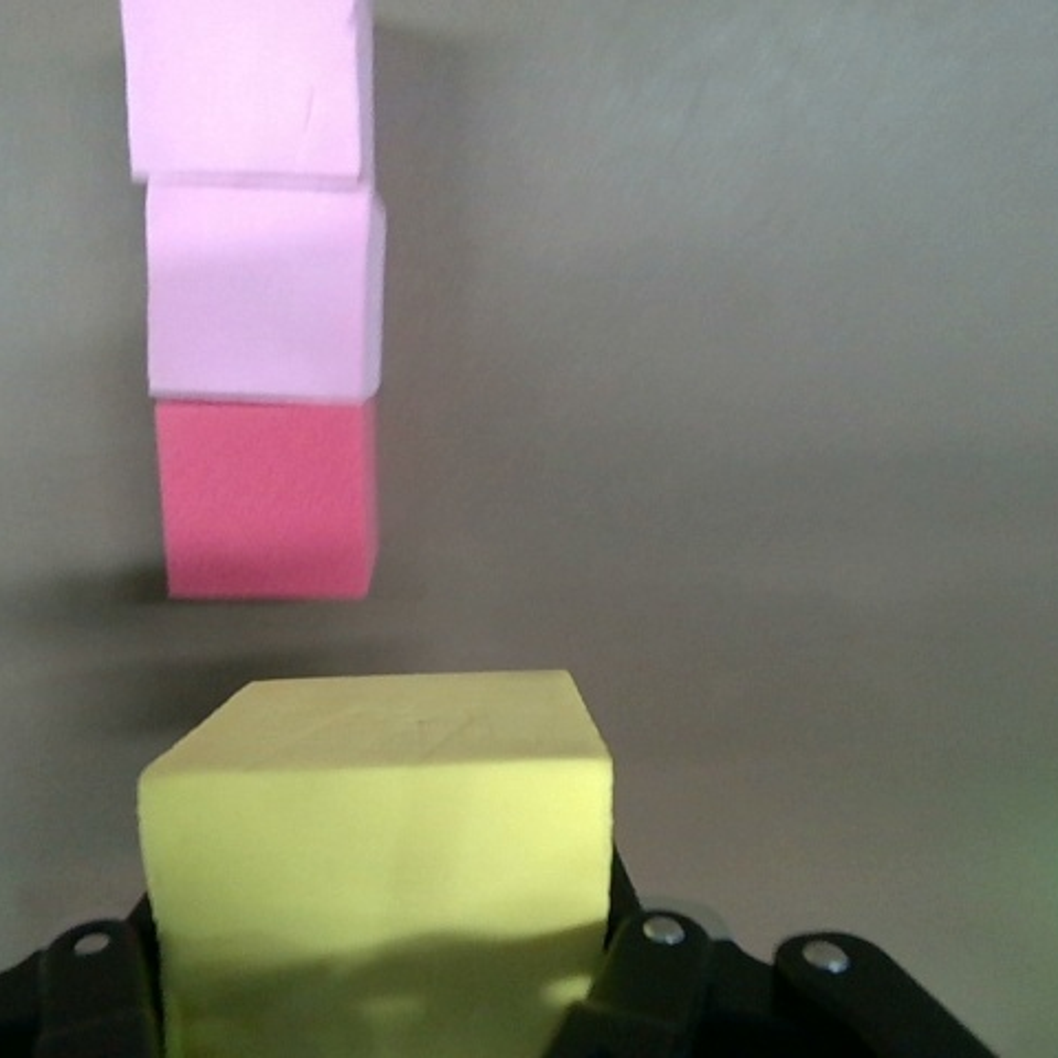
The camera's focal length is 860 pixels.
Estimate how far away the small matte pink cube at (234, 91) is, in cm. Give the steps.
Actual size ≈ 6.2 cm
Edges: (128, 91), (369, 91)
Apparent size = 369 - 128 = 241 px
Distance = focal length × actual size / apparent size = 860 × 6.2 / 241 = 22.1 cm
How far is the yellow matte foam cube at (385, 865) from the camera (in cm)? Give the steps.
Actual size ≈ 5.9 cm
Edges: (146, 865), (609, 865)
Apparent size = 609 - 146 = 463 px
Distance = focal length × actual size / apparent size = 860 × 5.9 / 463 = 11.0 cm
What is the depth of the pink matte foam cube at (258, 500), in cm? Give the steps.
Actual size ≈ 6.2 cm
Edges: (162, 500), (373, 500)
Apparent size = 373 - 162 = 211 px
Distance = focal length × actual size / apparent size = 860 × 6.2 / 211 = 25.3 cm
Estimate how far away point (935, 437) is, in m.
0.30
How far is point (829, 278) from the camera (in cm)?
29.3
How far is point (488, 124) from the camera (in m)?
0.28
